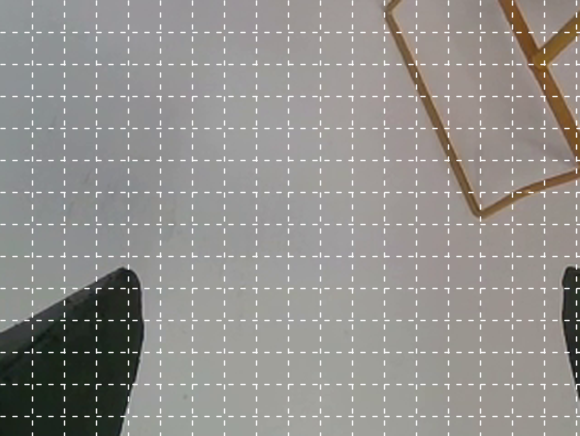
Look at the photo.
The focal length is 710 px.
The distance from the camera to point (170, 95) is thirty-nine centimetres.
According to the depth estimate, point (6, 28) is thirty-seven centimetres from the camera.
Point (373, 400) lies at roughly thirty-seven centimetres from the camera.
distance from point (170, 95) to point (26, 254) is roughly eleven centimetres
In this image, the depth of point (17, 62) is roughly thirty-seven centimetres.
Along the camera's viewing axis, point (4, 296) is thirty-three centimetres out.
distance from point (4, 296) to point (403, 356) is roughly twenty centimetres
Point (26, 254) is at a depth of thirty-four centimetres.
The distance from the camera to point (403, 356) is thirty-eight centimetres.
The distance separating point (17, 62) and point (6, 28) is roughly two centimetres.
